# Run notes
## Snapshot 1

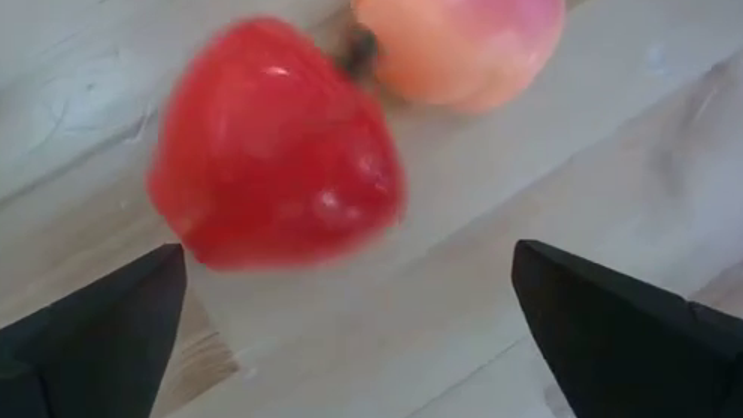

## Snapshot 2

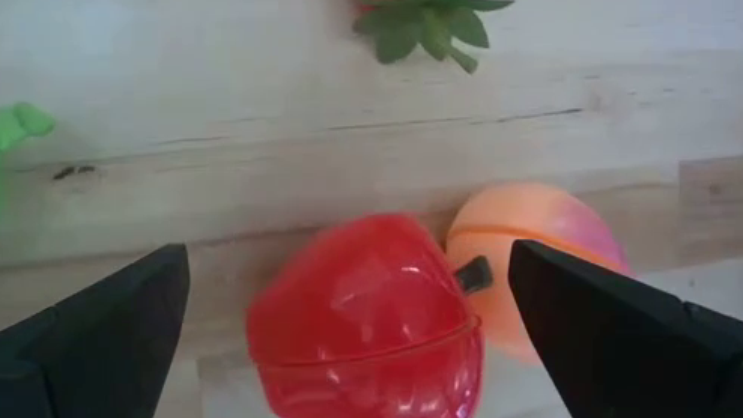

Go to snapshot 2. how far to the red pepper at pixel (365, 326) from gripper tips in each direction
0.003 m to the right / 0.012 m down / 0.008 m back

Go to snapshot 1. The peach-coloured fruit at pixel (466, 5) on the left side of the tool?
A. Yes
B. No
B.

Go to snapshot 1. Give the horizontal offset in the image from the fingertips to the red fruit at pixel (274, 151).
0.017 m to the left

